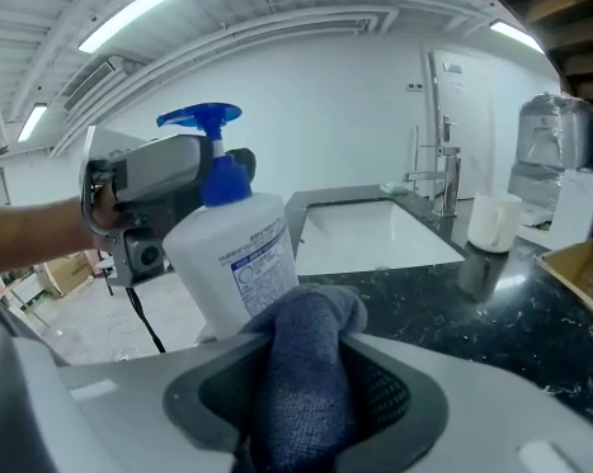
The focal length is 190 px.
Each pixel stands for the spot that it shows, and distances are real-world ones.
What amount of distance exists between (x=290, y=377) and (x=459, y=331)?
0.621ft

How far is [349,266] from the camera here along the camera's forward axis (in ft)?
1.731

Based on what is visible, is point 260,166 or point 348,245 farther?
point 260,166

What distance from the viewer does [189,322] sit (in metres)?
1.540

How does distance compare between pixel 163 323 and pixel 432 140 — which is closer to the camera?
pixel 163 323

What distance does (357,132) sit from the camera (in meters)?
2.075

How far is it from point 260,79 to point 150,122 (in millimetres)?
1775

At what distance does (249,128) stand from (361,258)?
7.586 feet

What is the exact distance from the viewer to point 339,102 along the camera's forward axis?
1.960m

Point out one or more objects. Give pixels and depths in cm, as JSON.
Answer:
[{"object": "dark blue cloth", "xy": [302, 398], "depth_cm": 6.0}]

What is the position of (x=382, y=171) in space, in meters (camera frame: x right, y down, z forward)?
(1.085, -0.826, 2.215)

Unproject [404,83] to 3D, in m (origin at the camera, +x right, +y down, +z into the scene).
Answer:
(1.277, -1.876, 1.743)

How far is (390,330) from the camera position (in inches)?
6.73

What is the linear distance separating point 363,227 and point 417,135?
2218 mm

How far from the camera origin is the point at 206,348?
7.4cm

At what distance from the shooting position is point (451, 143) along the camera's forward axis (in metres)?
1.902

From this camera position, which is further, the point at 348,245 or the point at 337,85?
the point at 337,85

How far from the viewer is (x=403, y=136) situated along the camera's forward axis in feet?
6.589
